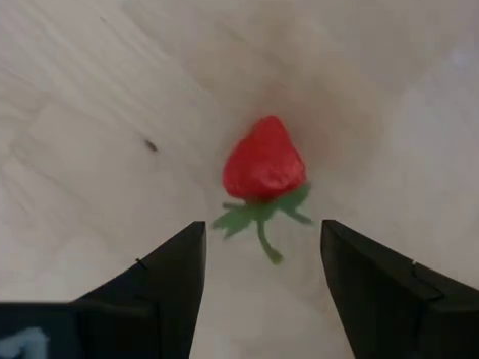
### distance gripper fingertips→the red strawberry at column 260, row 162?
My estimate: 0.028m.

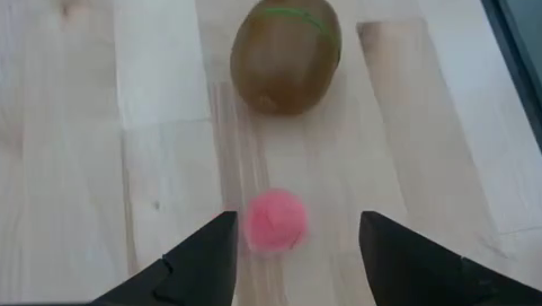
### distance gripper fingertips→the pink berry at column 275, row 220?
My estimate: 0.046m.

